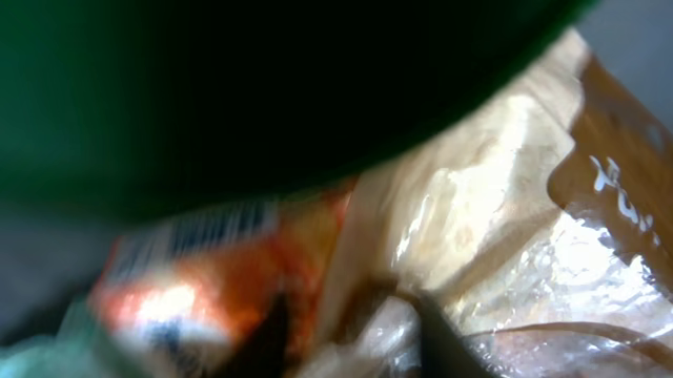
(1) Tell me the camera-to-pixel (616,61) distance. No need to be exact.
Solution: about 5 inches
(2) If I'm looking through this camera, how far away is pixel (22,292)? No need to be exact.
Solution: about 4 inches
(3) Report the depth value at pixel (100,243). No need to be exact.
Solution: about 4 inches
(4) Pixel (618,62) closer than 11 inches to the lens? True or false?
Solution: true
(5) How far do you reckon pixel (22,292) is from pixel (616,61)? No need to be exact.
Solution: about 8 inches
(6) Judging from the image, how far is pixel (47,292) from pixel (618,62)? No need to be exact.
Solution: about 8 inches
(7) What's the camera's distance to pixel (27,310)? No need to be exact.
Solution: about 4 inches
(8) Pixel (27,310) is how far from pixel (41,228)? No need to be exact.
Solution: about 1 inch
